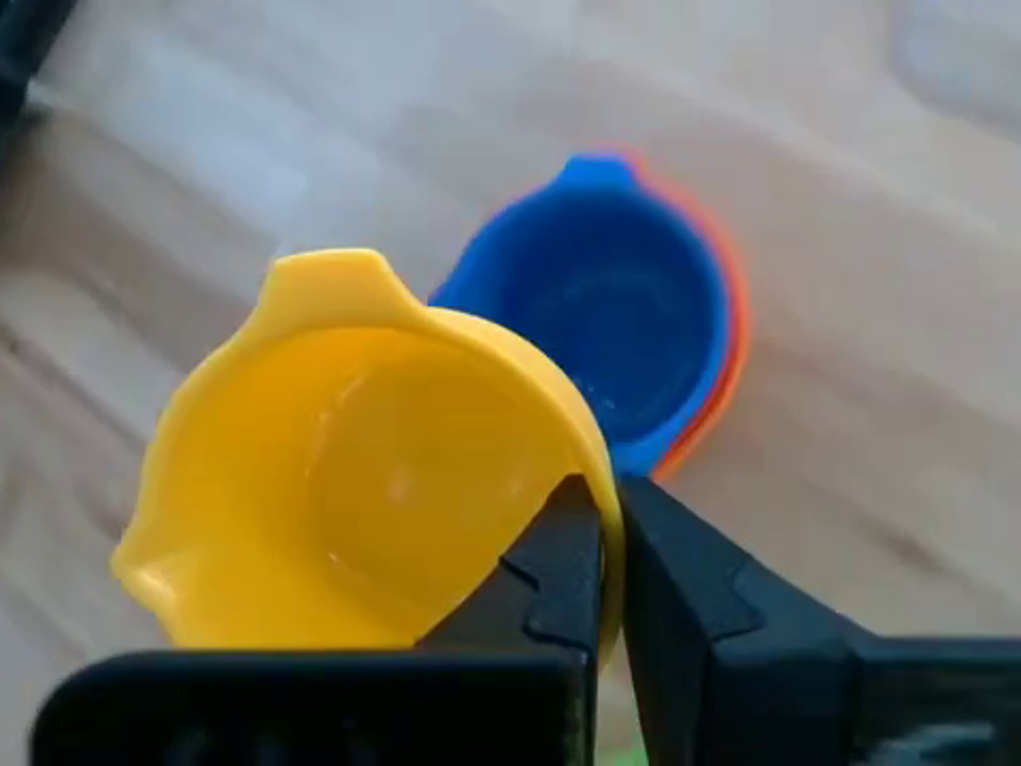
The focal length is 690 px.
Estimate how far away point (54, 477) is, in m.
0.304
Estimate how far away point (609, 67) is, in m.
0.251
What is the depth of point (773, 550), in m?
0.218
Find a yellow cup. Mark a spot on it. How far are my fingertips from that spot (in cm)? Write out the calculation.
Where the fingertips would meet: at (608, 503), depth: about 10.9 cm
Yellow cup: at (375, 433), depth: about 12.6 cm
Forward = object depth - fingertip depth = 12.6 - 10.9 = 1.7 cm
Right of the fingertips: about -4.1 cm
Down from the fingertips: about -1.0 cm
Distance = sqrt(forward^2 + right^2 + down^2) = sqrt(1.7^2 + (-4.1)^2 + (-1.0)^2) = 4.5 cm
